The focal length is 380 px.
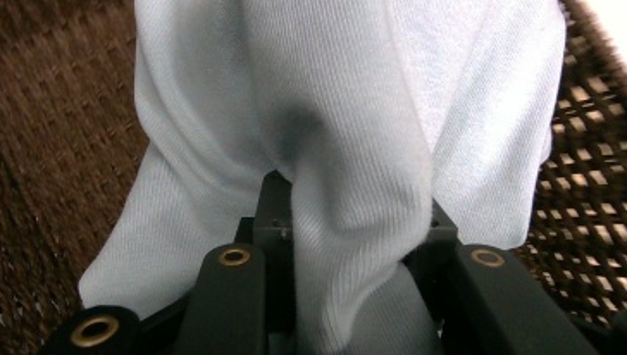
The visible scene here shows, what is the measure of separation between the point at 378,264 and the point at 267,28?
0.055 m

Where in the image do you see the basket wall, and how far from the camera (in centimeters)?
(35,140), 22.7 centimeters

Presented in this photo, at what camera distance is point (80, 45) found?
0.241m

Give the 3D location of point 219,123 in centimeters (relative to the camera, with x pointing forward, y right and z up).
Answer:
(11.4, -2.9, 1.7)

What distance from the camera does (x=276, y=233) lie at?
8.3cm

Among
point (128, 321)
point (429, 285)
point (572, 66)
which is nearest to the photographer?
point (128, 321)

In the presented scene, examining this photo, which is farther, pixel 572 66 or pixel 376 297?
pixel 572 66

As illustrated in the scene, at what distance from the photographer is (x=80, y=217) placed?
0.731ft

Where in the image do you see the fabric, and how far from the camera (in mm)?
(345, 140), 74 mm

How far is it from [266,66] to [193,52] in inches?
1.31

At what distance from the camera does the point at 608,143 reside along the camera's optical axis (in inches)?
6.42

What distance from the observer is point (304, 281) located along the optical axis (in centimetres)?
7.6

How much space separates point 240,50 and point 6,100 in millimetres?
222

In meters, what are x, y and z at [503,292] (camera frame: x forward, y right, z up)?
(0.064, 0.032, -0.020)

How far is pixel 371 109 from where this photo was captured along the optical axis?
74mm

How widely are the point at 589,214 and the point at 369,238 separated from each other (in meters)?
0.169

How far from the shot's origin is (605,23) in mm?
289

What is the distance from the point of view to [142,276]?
4.55 inches

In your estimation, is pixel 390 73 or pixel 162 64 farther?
pixel 162 64
